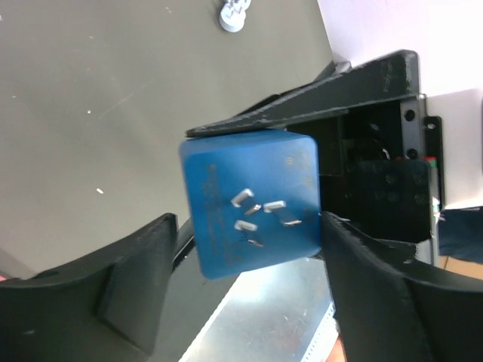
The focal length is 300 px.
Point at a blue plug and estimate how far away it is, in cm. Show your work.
Pixel: (252, 182)
Edges: (190, 211), (318, 188)
Span in the image = √((318 - 190)² + (211 - 188)²) = 130 px
Physical span ≈ 5.9 cm
Distance = focal length × physical span / span in the image = 300 × 5.9 / 130 = 13.6 cm
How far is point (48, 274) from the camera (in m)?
0.076
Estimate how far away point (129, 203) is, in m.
0.369
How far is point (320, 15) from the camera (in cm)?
61.5
